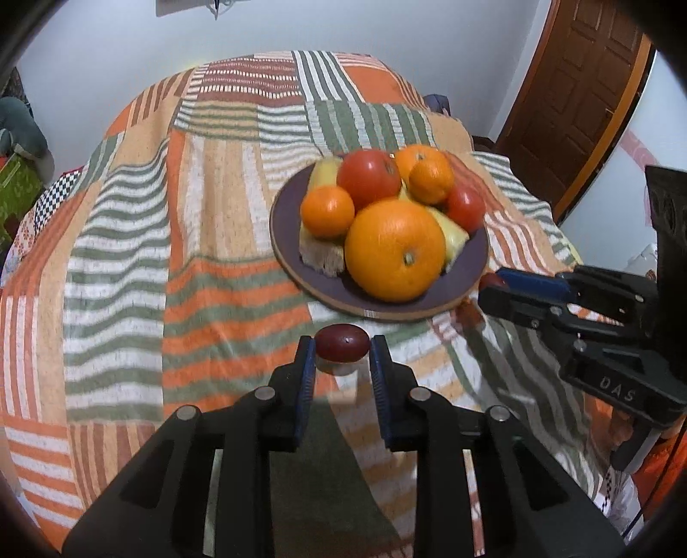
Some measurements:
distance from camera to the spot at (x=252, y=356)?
Maybe 5.9in.
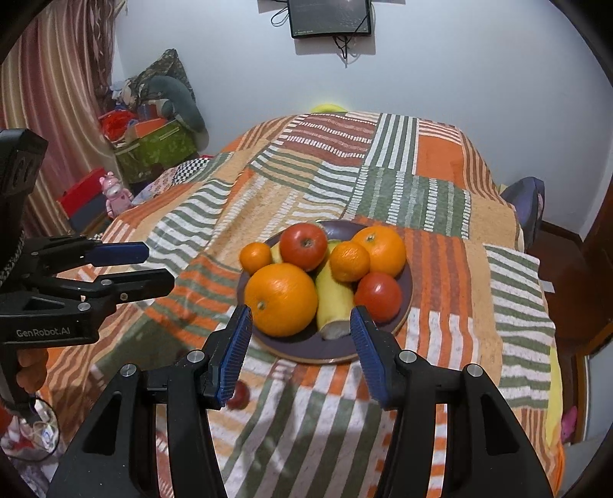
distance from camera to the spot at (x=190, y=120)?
Maybe 49.5in.
